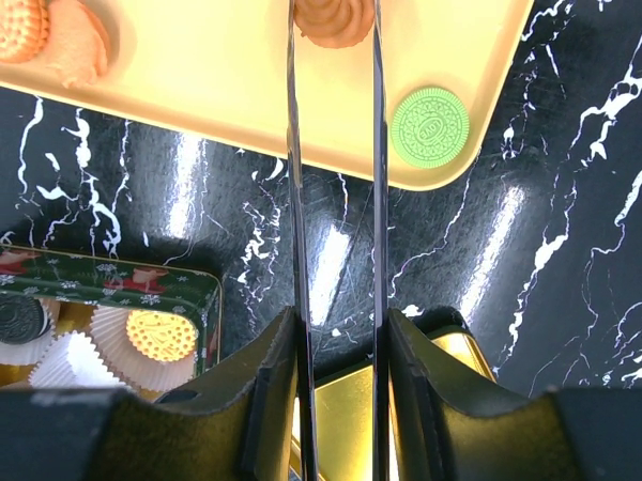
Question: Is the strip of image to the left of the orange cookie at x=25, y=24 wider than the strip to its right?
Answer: No

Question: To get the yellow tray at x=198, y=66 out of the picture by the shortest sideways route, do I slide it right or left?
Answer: Left

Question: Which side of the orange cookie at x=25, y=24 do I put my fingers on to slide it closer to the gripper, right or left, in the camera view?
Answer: Left

